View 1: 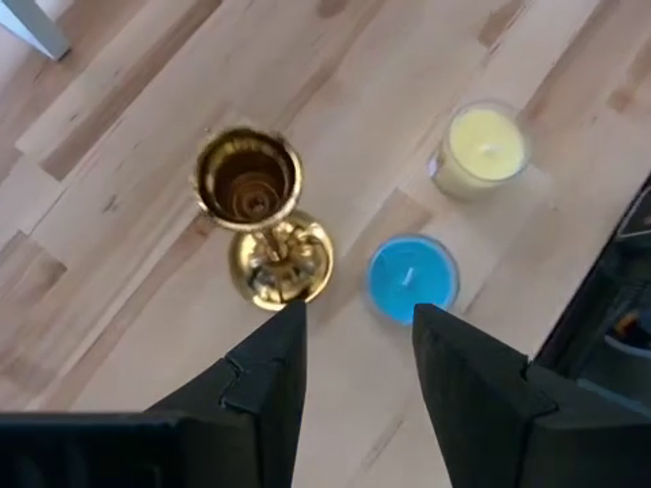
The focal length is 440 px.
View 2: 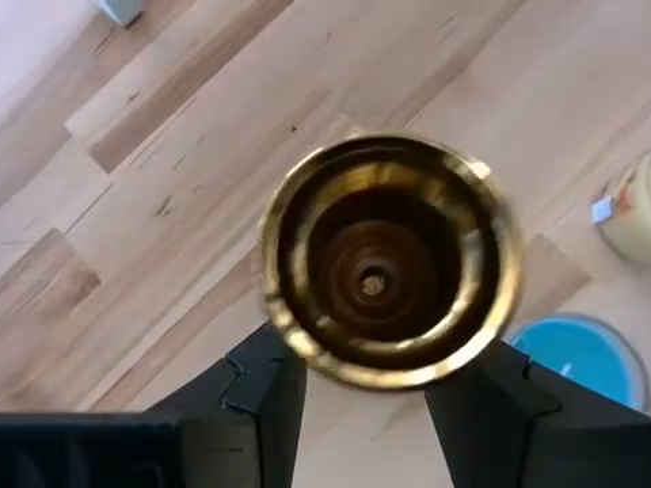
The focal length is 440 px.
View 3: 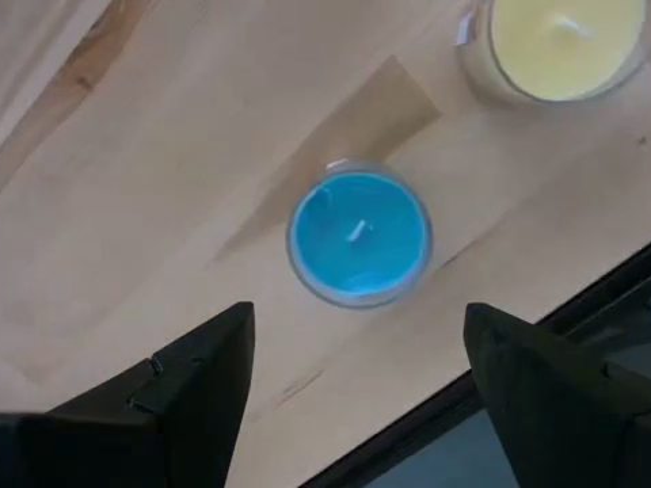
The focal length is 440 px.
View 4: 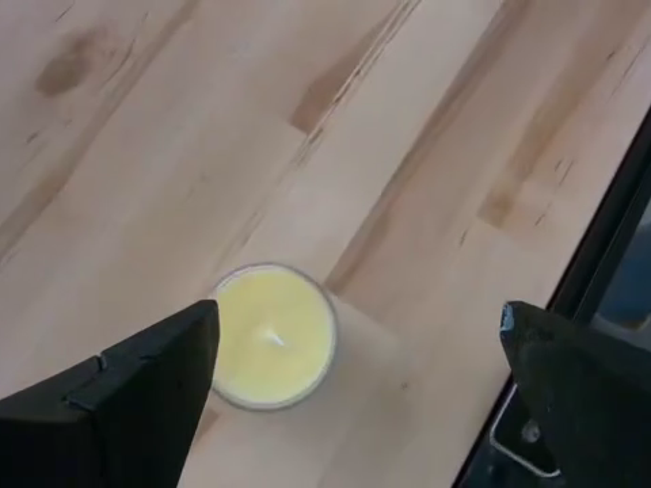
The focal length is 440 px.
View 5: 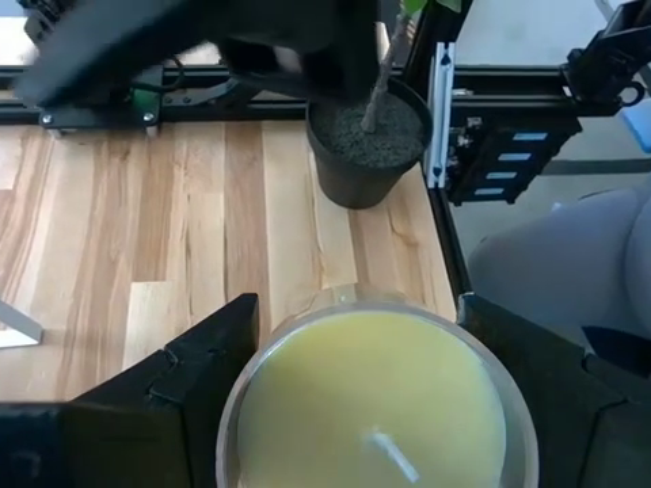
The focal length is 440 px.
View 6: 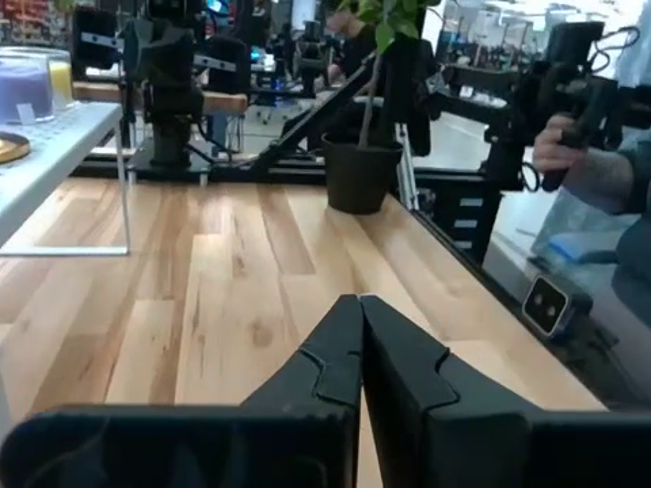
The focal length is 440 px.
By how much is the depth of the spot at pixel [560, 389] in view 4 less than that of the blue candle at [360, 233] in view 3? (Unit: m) 0.078 meters
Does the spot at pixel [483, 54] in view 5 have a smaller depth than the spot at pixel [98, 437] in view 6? Nope
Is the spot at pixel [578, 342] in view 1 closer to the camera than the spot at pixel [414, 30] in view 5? Yep
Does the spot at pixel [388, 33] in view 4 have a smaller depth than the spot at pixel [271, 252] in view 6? Yep
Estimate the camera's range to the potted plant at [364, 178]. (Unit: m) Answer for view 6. 0.619 meters
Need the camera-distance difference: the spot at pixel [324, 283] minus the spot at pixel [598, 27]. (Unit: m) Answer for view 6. -0.123 meters
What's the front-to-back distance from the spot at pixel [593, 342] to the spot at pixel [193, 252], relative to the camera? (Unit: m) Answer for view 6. 0.102 meters
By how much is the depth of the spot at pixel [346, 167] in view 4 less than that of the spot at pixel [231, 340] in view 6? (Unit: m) 0.132 meters
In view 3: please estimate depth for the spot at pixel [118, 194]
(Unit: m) 0.201 meters
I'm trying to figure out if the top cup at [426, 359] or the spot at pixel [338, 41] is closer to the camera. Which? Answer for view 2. The top cup at [426, 359]
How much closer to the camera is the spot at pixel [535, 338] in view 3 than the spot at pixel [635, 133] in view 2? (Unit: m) 0.134 meters
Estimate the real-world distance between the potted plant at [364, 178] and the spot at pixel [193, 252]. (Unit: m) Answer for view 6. 0.269 meters
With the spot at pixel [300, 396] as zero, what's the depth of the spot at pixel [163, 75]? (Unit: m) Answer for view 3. -0.043 meters
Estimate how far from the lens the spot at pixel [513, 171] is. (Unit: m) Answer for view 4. 0.221 meters
